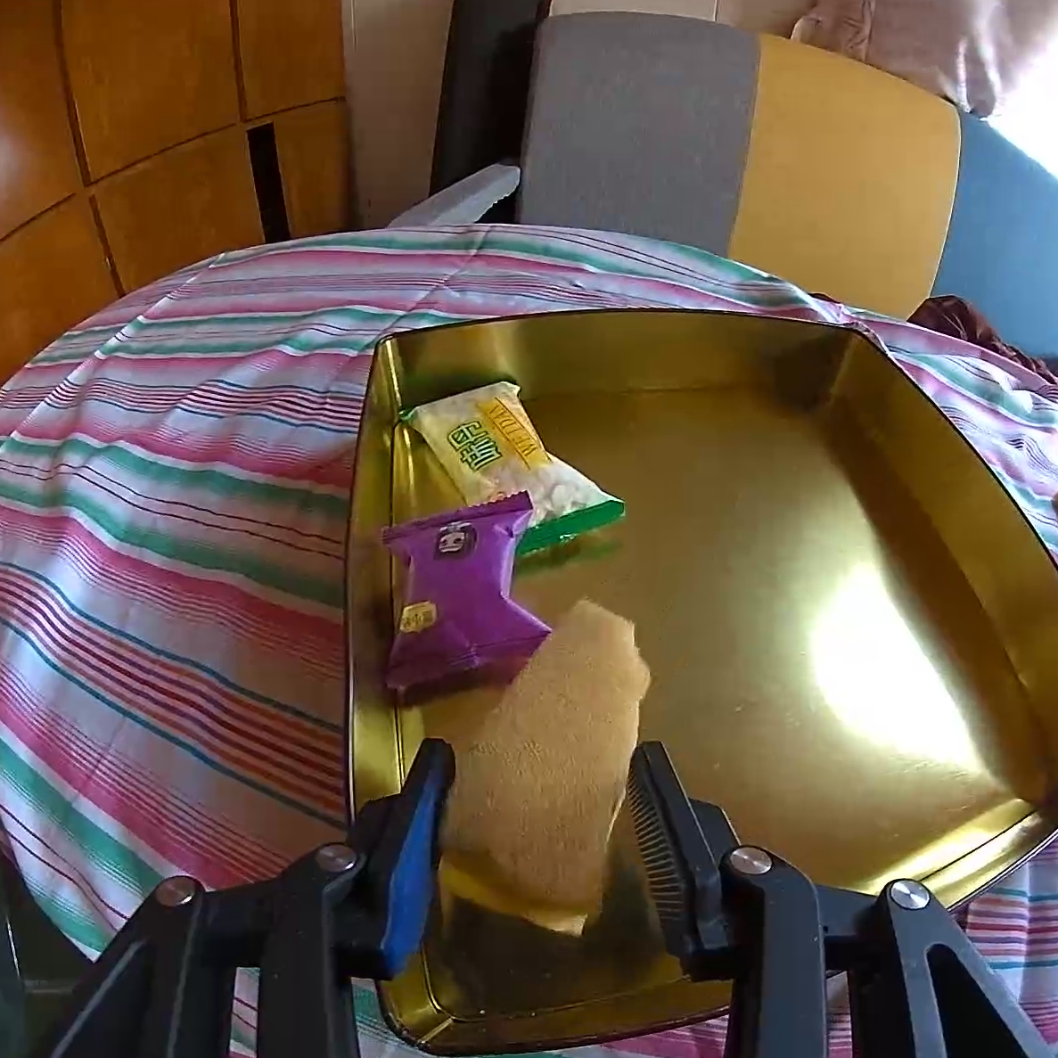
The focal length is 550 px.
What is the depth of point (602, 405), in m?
0.28
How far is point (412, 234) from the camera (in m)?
0.41
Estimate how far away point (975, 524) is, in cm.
20.4
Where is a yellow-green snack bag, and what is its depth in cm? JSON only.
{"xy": [498, 458], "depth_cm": 21.4}
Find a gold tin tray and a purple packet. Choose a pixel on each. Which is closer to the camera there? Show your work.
Gold tin tray: at (943, 485), depth: about 22.2 cm
Purple packet: at (454, 601), depth: about 16.9 cm
Depths: 16.9 < 22.2
Closer to the camera: purple packet
